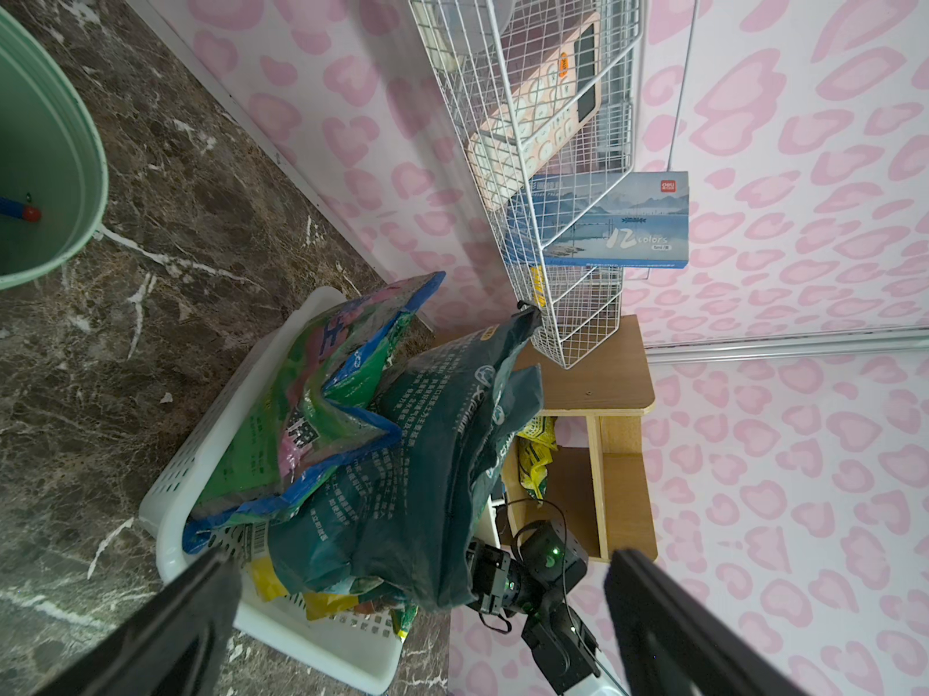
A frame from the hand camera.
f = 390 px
Question: Distance, please: fingertips to the dark green bag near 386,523.
Answer: 17.2 cm

Question: Distance, please: fingertips to the white basket near 360,641.
Answer: 41.6 cm

